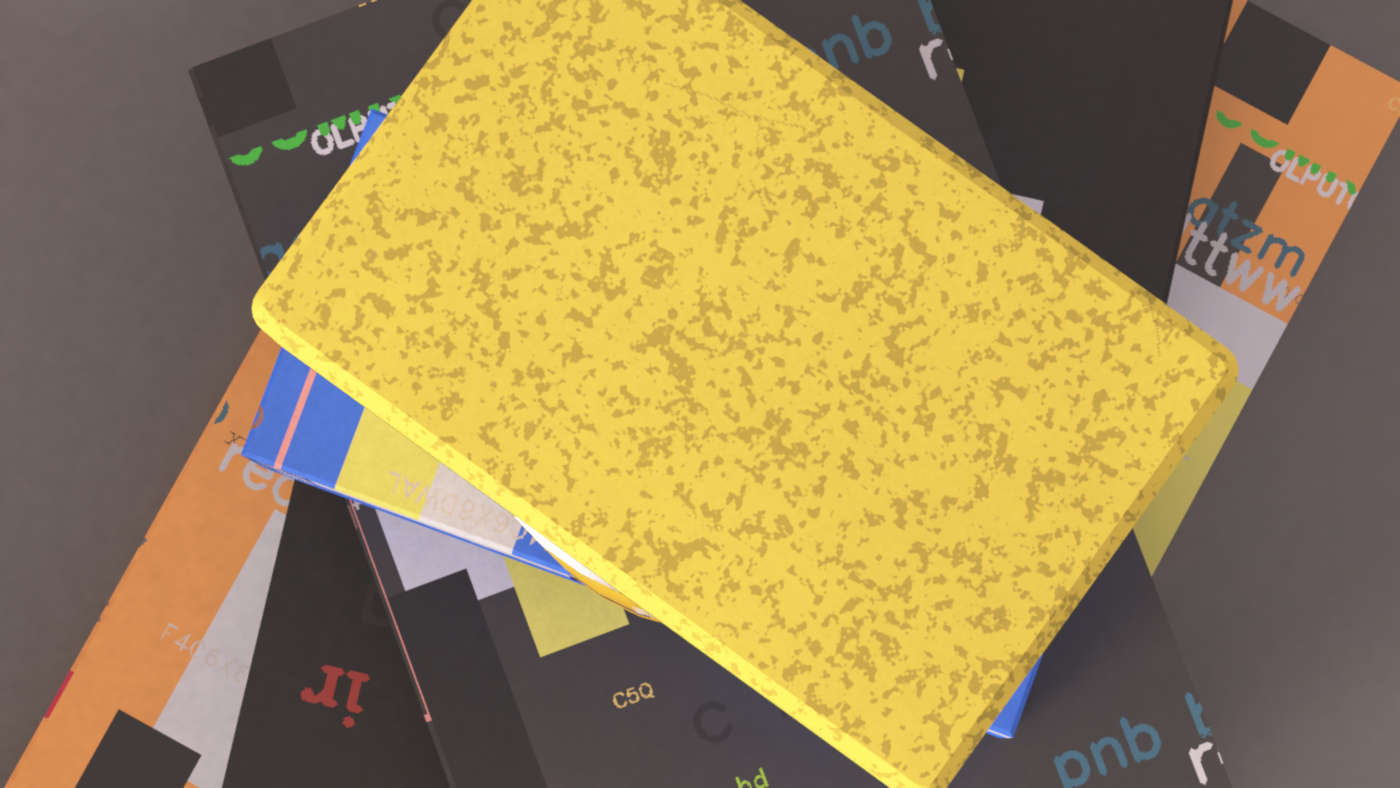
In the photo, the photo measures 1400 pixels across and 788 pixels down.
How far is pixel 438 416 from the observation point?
0.506 metres

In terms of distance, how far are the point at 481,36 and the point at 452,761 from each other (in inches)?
7.83

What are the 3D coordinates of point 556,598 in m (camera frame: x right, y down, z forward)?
(-0.025, 0.035, 0.678)

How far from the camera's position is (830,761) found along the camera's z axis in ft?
2.215

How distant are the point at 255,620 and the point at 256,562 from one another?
0.41 inches

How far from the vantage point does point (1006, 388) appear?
1.659 ft

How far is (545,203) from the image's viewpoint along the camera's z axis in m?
0.508

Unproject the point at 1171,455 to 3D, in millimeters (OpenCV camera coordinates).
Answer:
(61, 8, 505)

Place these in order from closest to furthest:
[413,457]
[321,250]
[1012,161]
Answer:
[321,250] < [413,457] < [1012,161]

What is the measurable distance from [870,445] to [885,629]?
2.4 centimetres

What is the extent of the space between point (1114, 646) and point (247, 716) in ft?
0.500

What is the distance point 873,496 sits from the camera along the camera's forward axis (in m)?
0.505

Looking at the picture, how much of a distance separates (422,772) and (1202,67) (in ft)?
0.612

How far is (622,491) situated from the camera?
505mm

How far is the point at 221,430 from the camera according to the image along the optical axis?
2.330ft

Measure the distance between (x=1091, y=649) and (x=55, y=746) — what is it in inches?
7.34

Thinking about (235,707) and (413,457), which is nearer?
(413,457)

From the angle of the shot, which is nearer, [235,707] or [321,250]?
[321,250]

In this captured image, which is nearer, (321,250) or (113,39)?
(321,250)

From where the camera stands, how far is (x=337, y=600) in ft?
2.274

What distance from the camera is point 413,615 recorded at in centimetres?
67.8

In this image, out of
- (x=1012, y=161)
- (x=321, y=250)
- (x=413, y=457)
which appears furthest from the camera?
(x=1012, y=161)

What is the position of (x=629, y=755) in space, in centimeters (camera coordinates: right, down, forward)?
(-1.2, 6.2, 67.6)
